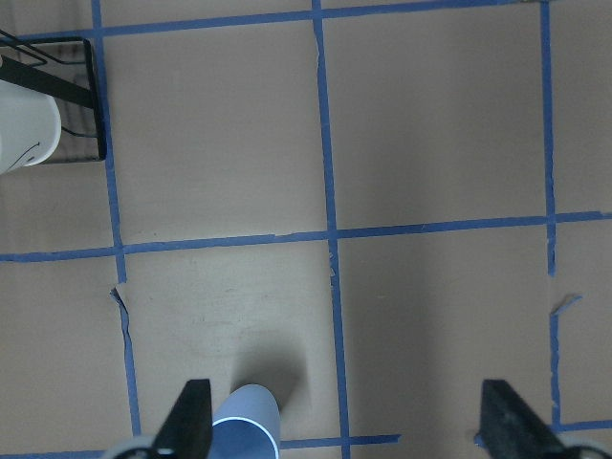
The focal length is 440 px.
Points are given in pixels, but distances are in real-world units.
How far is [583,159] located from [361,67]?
263 millimetres

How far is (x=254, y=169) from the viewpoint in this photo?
49.2 centimetres

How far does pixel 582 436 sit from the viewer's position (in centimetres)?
50.5

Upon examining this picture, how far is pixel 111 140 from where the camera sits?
1.619 feet

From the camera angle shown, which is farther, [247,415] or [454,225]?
[454,225]

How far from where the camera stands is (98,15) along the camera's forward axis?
484 mm

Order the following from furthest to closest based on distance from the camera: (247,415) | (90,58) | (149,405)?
(149,405)
(90,58)
(247,415)

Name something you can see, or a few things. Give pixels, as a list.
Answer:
- blue cup (246, 426)

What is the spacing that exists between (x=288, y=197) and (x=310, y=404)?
0.789 feet

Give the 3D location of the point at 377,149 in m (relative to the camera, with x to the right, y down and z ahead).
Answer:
(0.074, -0.087, 0.488)

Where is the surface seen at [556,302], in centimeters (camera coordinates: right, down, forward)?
(27.5, 8.3, 49.5)

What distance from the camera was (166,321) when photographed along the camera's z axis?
0.51 metres

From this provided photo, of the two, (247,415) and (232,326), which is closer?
(247,415)

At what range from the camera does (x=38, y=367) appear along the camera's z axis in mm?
515

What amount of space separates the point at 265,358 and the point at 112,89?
34.7 centimetres

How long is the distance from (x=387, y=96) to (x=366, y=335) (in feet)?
0.88

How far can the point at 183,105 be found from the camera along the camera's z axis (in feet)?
1.60

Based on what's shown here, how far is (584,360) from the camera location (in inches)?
19.62
